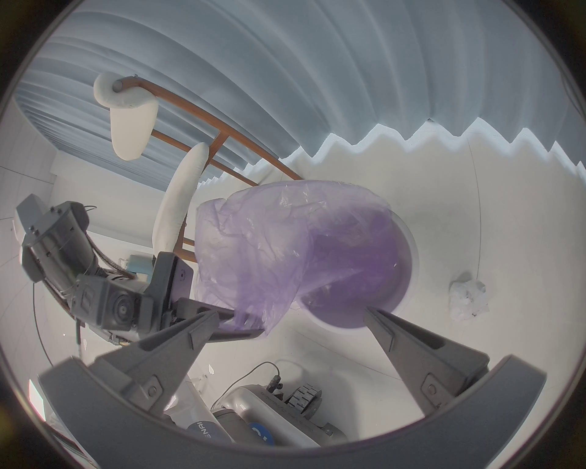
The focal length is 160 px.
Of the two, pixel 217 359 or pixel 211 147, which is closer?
pixel 211 147

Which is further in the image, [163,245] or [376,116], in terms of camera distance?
[376,116]

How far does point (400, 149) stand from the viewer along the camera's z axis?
438 millimetres

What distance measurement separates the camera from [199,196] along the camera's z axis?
63.72 inches

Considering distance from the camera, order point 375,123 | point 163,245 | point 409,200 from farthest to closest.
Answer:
point 375,123 > point 409,200 > point 163,245

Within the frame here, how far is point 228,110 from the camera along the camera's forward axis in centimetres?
48.9

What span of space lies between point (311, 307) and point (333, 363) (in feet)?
1.070

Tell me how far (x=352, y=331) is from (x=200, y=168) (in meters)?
0.476

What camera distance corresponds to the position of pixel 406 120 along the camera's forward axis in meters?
0.335

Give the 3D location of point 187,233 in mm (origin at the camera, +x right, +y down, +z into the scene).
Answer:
(-1161, -25, 1569)

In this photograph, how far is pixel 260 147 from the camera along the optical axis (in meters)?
0.479

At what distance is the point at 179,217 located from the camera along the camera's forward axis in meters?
0.319

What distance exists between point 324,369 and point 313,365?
0.142 ft

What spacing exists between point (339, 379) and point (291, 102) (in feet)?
3.072

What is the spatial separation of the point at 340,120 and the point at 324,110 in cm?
8.5

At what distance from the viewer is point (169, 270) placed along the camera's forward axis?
0.108m

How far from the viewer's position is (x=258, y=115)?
523 millimetres

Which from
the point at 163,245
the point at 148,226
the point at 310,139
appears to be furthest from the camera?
the point at 148,226

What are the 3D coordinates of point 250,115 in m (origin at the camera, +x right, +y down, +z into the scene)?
(-0.162, -0.474, 0.518)

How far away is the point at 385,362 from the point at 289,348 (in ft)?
1.116

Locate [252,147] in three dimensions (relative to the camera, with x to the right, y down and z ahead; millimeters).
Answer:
(-127, -285, 464)

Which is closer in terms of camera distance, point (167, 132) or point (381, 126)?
point (381, 126)

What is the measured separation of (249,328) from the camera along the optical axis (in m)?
0.111
